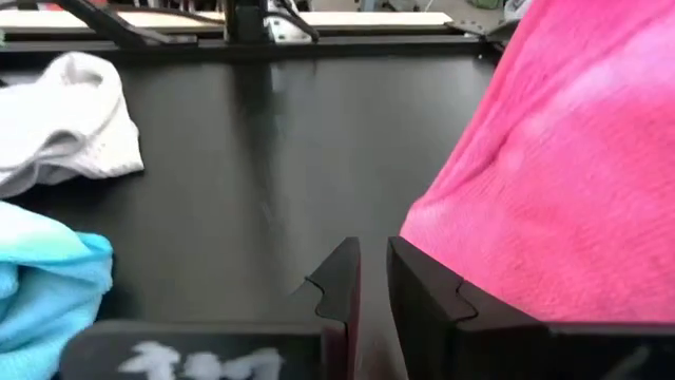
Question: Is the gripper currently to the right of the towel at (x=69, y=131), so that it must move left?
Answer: yes

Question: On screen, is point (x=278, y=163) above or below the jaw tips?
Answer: above

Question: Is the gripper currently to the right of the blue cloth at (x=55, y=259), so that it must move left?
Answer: yes

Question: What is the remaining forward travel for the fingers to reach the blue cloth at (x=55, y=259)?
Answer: 2.0 inches

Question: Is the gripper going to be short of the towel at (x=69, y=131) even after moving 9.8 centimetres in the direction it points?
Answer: yes

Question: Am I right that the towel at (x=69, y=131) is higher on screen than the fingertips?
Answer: yes

